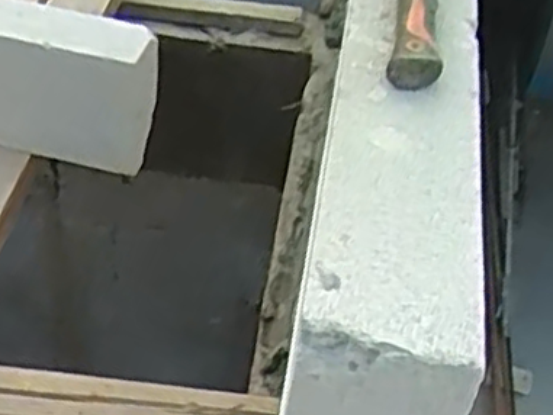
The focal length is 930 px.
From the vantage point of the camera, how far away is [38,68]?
1245 millimetres

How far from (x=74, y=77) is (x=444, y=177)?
77.1cm

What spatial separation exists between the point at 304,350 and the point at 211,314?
1.828 metres

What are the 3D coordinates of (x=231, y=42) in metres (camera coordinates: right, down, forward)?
(-0.086, -0.313, 1.772)

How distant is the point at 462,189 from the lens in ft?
1.886

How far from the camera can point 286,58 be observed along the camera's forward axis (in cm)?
172.8

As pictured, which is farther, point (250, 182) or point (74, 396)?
point (250, 182)

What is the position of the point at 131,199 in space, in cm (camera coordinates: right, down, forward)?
(-32.1, -1.8, 204.8)

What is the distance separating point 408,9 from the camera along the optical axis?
0.676 meters

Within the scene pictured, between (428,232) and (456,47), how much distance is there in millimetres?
215

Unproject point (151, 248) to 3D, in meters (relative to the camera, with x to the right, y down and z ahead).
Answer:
(-0.288, 0.096, 2.135)

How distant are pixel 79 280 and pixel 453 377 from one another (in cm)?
193.8

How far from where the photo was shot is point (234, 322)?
2303mm

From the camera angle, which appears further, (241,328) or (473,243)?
(241,328)

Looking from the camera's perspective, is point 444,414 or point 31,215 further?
point 31,215

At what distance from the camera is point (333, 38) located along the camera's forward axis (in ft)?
5.876

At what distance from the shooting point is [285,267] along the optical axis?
4.421ft

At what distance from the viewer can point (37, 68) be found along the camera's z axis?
49.00 inches

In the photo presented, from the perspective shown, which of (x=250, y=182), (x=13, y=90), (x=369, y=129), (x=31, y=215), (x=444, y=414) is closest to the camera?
(x=444, y=414)

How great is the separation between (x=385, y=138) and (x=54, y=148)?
2.603 feet

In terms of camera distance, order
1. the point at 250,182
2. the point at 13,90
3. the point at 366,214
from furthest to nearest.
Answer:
the point at 250,182 → the point at 13,90 → the point at 366,214

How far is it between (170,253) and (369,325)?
65.30 inches

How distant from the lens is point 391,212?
55.7 cm
